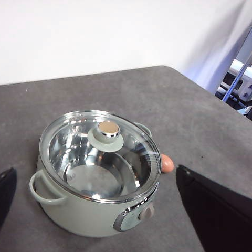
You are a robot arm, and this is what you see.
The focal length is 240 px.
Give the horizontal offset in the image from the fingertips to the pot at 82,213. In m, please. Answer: 0.024 to the left
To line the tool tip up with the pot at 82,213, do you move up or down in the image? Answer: down
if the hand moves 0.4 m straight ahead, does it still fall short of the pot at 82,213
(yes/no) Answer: no
